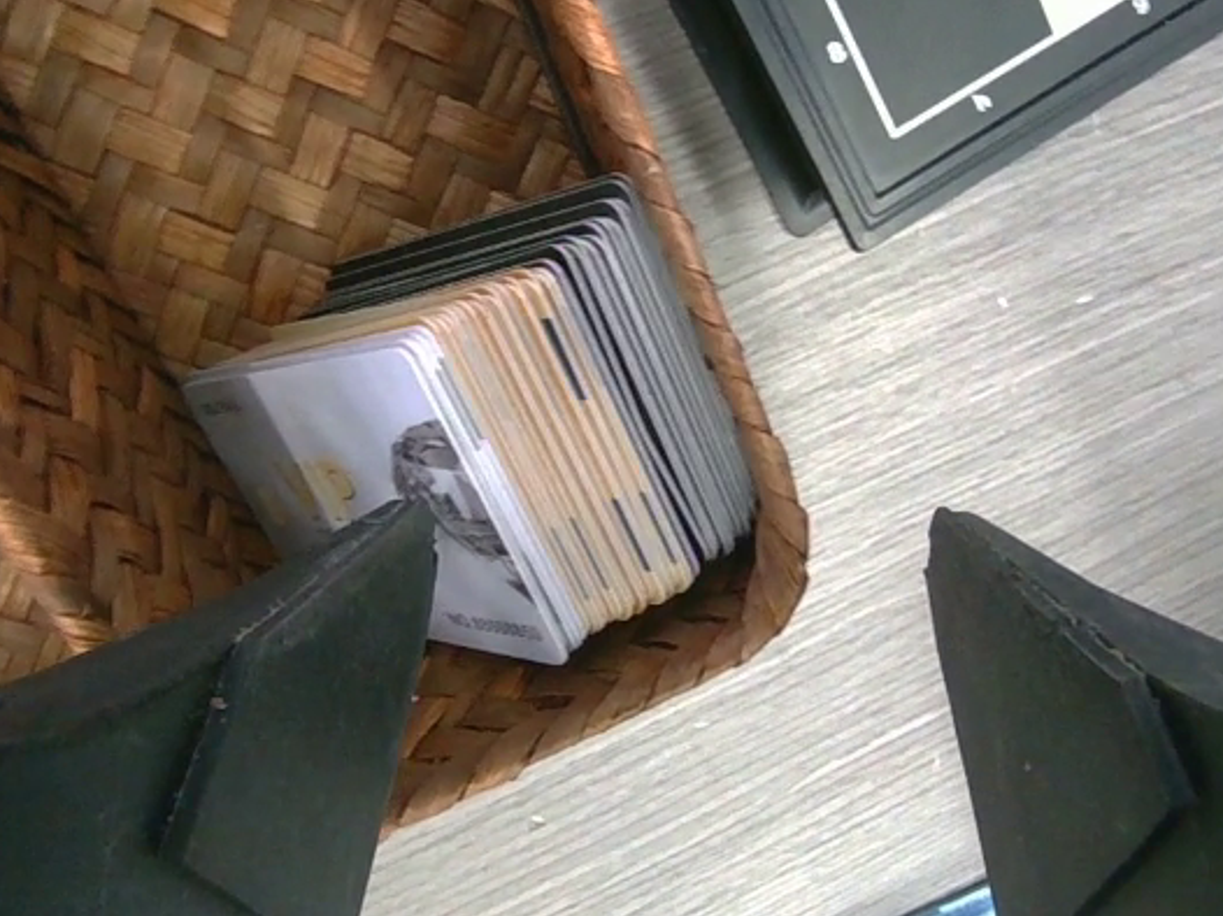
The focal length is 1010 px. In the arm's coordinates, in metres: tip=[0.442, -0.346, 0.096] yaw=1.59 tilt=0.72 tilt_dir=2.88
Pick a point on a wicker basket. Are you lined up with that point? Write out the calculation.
Wicker basket: at (124, 75)
Where the gripper would land, going straight down: (667, 517)
Gap right in the image: about -0.088 m
Gap up in the image: about 0.071 m
Image right, in the arm's axes = (cos(yaw), sin(yaw)) = (cos(1.59), sin(1.59)) = (-0.019, 1.000)
Image up, in the arm's axes = (-sin(yaw), cos(yaw)) = (-1.000, -0.019)
Move = gap right * image right + gap up * image up = -0.088 * (-0.019, 1.000) + 0.071 * (-1.000, -0.019) = (-0.069, -0.089) m
Goal = tip + move = (0.442, -0.346) + (-0.069, -0.089) = (0.373, -0.435) m
Length of the move = sqrt((-0.069)^2 + (-0.089)^2) = 0.113 m
Lined up (within 0.02 m)? 0.113 >= 0.02, so no
